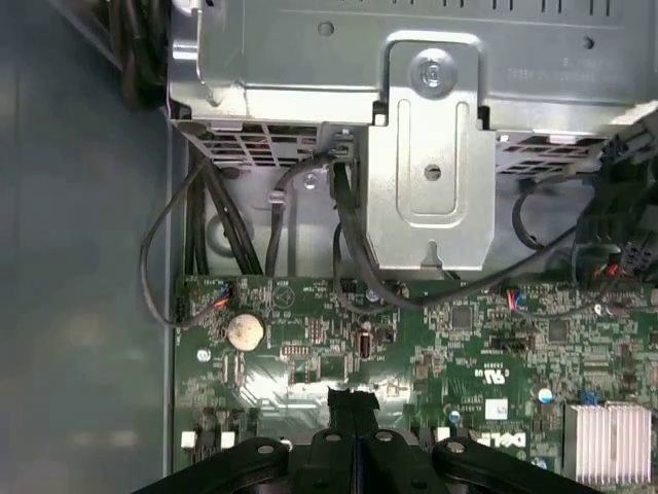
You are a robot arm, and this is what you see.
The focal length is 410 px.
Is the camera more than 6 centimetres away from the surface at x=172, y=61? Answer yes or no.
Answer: yes
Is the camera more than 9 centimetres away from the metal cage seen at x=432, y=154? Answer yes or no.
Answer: yes
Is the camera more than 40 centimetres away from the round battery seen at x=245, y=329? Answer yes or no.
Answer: no
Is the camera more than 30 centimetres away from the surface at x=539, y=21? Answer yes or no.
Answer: no
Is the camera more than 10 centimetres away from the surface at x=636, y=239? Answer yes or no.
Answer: yes
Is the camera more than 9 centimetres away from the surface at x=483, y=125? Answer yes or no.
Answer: yes
